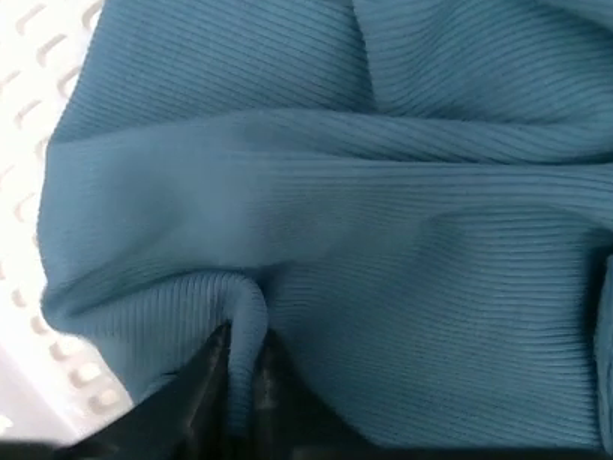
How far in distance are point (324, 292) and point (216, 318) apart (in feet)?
0.082

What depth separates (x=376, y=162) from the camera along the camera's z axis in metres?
0.119

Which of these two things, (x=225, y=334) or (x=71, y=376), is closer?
(x=225, y=334)

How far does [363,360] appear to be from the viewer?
0.428ft

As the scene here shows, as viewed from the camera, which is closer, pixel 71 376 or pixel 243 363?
pixel 243 363

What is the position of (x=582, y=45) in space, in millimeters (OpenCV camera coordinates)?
(52, -35, 117)

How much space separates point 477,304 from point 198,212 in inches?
2.46

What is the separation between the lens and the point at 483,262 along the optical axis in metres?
0.122

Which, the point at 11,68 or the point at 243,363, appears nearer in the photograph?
the point at 243,363

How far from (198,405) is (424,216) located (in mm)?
60

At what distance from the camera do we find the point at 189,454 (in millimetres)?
79

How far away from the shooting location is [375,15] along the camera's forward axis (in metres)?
0.118

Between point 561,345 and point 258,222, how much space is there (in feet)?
0.222

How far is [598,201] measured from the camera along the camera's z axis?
11.5 centimetres

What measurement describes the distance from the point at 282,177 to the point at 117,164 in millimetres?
38

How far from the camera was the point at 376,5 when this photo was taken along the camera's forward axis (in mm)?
118

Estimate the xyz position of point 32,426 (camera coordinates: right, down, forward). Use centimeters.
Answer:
(-7.3, 5.2, 14.9)

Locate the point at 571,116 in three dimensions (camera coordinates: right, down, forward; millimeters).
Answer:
(51, -22, 119)

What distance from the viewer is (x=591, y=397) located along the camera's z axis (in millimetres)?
123

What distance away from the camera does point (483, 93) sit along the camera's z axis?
0.401 feet

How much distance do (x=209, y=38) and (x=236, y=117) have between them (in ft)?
0.060
